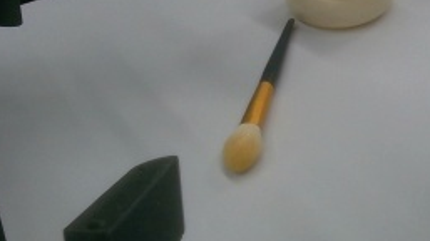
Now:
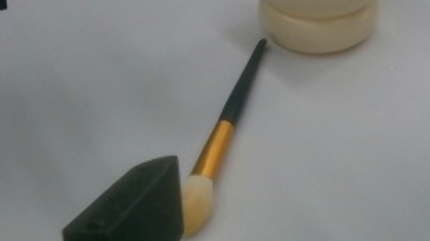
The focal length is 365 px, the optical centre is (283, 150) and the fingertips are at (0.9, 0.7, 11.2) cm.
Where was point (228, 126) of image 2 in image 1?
[268, 85]
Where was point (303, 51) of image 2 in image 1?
[327, 26]
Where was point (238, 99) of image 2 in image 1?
[275, 64]
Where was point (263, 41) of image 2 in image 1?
[291, 20]
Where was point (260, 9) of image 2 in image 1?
out of view
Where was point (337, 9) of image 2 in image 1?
out of view
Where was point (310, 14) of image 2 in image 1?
out of view
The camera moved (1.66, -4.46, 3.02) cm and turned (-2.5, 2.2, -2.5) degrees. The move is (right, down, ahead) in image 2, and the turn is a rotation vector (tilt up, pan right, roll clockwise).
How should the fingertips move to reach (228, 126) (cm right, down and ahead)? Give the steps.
Match in image 1: (268, 85)
Lens distortion: small
With the camera's turn undone = (268, 85) rotated by (2.5, -2.2, 2.5) degrees = (257, 67)
Parallax in y = 67 - 126 = -59 px
Pixels from centre = 67 - 150 = -83 px
Depth = (focal length * move down - pixels from centre * move ahead) / parallax = (365 * (-4.46) - (-83) * 3.02) / (-59) = (-1627.9 - (-250.66)) / (-59) = -1377.24 / (-59) = 23.3 cm
Right of the camera = (x - centre x) * depth / focal length = (228 - 283) * 23.3 / 365 = -3.5 cm
Down from the camera = (y - centre y) * depth / focal length = (126 - 150) * 23.3 / 365 = -1.5 cm
From the fingertips = (right, down, depth) - fingertips = (-3.5, -1.5, 23.3) - (0.9, 0.7, 11.2) = (-4.4, -2.2, 12.1) cm
Would closing now pinch that exact spot? no
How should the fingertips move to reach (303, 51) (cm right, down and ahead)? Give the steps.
Match in image 1: (327, 26)
Lens distortion: small
With the camera's turn undone = (327, 26) rotated by (2.5, -2.2, 2.5) degrees = (319, 10)
Parallax in y = 10 - 51 = -41 px
Pixels from centre = 10 - 150 = -140 px
Depth = (focal length * move down - pixels from centre * move ahead) / parallax = (365 * (-4.46) - (-140) * 3.02) / (-41) = (-1627.9 - (-422.8)) / (-41) = -1205.1 / (-41) = 29.4 cm
Right of the camera = (x - centre x) * depth / focal length = (303 - 283) * 29.4 / 365 = 1.6 cm
Down from the camera = (y - centre y) * depth / focal length = (51 - 150) * 29.4 / 365 = -8.0 cm
From the fingertips = (right, down, depth) - fingertips = (1.6, -8.0, 29.4) - (0.9, 0.7, 11.2) = (0.7, -8.7, 18.2) cm
Would closing now pinch that exact spot? no
